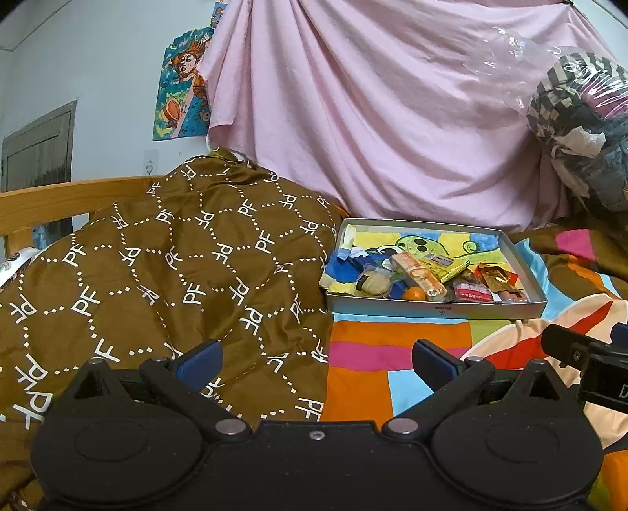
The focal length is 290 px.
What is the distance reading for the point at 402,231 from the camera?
0.606 metres

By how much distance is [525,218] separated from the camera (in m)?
0.606

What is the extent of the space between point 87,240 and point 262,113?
20.08 inches

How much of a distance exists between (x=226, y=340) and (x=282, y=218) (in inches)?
9.32

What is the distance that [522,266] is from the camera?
45.0cm

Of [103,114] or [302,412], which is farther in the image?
[103,114]

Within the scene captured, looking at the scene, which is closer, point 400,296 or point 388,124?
point 400,296

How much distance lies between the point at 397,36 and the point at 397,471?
0.866 metres

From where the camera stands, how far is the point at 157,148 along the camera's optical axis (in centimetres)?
76.2

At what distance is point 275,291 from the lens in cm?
37.3

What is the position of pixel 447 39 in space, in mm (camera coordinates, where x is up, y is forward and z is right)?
(604, 529, 338)

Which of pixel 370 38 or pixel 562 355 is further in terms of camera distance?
pixel 370 38

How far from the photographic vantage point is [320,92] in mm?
628

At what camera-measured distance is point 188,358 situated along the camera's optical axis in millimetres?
104

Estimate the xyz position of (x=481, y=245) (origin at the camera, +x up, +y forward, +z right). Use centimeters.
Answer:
(5.6, 55.4, 34.9)

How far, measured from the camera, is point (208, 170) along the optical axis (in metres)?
0.510

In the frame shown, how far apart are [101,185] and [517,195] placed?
3.067 feet

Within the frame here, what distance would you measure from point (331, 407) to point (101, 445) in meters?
0.254

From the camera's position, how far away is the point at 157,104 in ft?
2.361

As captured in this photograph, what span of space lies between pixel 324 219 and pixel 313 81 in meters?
0.368

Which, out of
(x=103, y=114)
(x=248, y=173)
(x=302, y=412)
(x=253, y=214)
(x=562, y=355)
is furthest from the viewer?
(x=103, y=114)

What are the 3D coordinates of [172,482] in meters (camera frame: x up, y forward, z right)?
(-0.038, 0.038, -0.026)

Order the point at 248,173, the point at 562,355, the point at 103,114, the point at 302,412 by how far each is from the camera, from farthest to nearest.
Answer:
1. the point at 103,114
2. the point at 248,173
3. the point at 302,412
4. the point at 562,355
